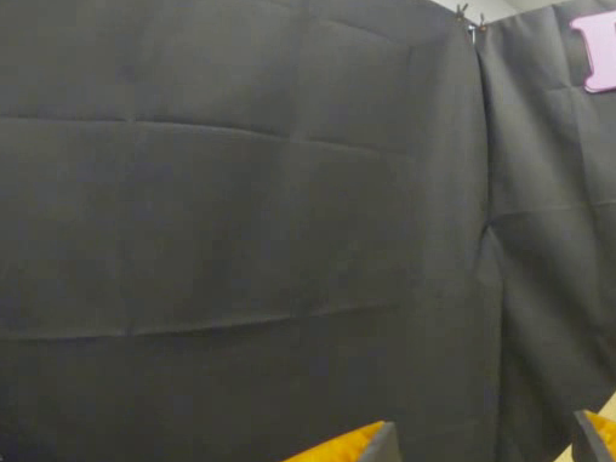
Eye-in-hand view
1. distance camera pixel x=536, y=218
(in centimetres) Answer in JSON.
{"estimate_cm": 97.1}
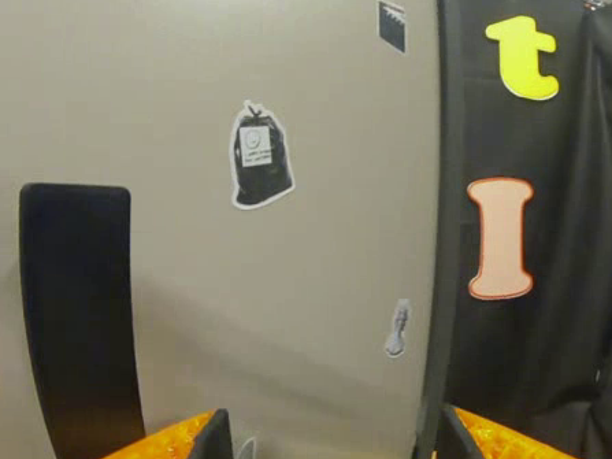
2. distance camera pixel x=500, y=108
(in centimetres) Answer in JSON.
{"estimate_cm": 81.7}
